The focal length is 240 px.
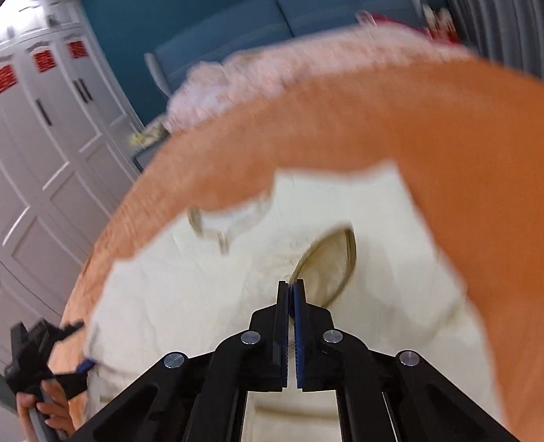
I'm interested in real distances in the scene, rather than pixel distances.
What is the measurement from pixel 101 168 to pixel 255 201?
1513 millimetres

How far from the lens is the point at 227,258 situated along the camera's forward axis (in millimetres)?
337

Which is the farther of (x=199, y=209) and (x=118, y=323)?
(x=199, y=209)

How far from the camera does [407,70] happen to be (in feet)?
2.45

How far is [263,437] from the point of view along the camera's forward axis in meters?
0.15

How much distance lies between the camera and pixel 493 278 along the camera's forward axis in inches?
6.71

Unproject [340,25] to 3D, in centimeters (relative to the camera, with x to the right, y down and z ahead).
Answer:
(39.8, -123.7, 113.4)

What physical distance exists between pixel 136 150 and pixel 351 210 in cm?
191.4

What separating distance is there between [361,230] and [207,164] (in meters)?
0.54

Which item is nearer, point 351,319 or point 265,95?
point 351,319

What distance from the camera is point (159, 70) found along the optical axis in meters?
1.38

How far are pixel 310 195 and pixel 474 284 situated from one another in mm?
238

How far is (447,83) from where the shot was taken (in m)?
0.55

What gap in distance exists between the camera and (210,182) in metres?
0.58

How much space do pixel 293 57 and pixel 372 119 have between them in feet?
2.60

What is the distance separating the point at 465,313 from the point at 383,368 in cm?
15.5

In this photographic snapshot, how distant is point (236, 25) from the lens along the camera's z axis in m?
1.22

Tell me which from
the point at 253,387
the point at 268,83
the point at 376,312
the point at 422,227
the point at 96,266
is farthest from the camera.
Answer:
the point at 268,83

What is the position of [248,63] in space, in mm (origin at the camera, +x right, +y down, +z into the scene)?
(-146, -859, 1139)

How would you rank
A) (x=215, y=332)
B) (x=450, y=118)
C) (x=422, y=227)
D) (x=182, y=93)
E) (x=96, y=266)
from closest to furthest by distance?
(x=422, y=227), (x=215, y=332), (x=450, y=118), (x=96, y=266), (x=182, y=93)

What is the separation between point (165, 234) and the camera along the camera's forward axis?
0.44 metres

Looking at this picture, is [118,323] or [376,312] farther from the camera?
[118,323]

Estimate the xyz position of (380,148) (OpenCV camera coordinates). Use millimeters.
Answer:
(200, -138, 414)
